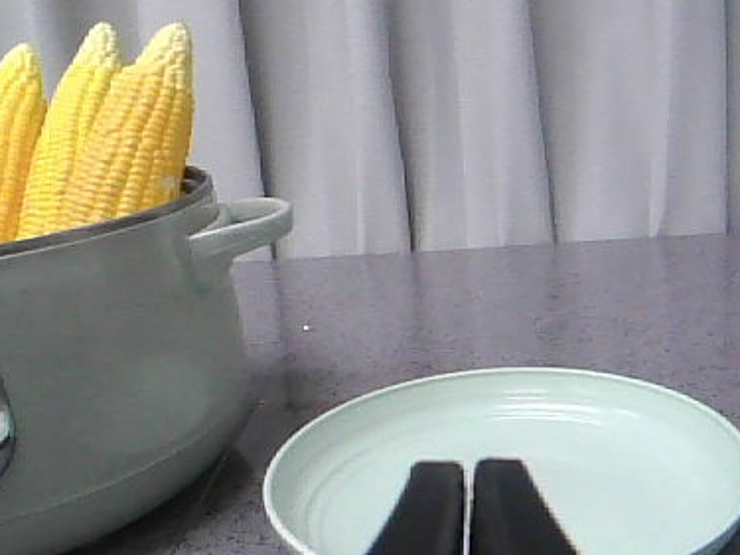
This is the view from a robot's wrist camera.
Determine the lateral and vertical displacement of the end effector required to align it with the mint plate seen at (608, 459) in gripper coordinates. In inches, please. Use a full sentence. To line the gripper up with the mint plate seen at (608, 459) in its own frame, it should move 2.5 in right and 6.0 in down.
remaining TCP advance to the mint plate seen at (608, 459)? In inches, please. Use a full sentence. Measured along the approach axis, the fingertips are short of the mint plate seen at (608, 459) by 10.8 in.
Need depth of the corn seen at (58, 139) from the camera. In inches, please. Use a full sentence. The estimated depth of the corn seen at (58, 139) from the camera is 19.1 in.
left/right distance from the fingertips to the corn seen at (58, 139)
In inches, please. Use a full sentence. The sideways correction needed to align the end effector with the corn seen at (58, 139) is 7.8 in left.
